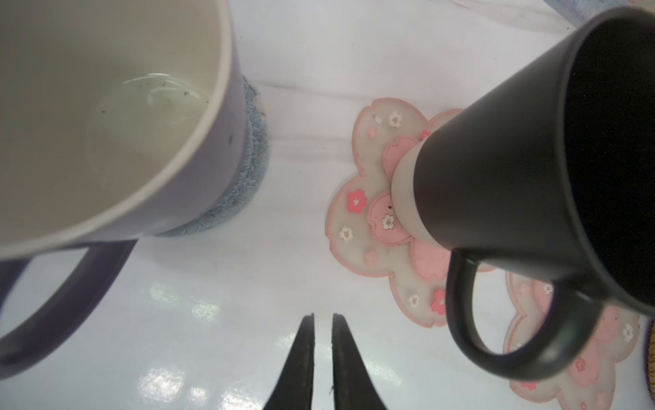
Q: How must the pink flower coaster @ x=583, y=386 translate in the camera frame (left/right, up/down, forward/back) to arrive where the grey-blue knitted coaster @ x=256, y=157 is? Give it in millimetres. Use signs: + is right and down and forward. Format: JSON
A: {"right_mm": -252, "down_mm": -166, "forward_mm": -45}
Q: To avoid a collision with the black mug, should the gripper sidestep left or right? Format: JSON
A: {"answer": "left"}
Q: For the grey-blue knitted coaster @ x=256, y=157 to reach the black mug, which depth direction relative to the camera is needed: farther or closer? Format: JSON
A: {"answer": "closer"}
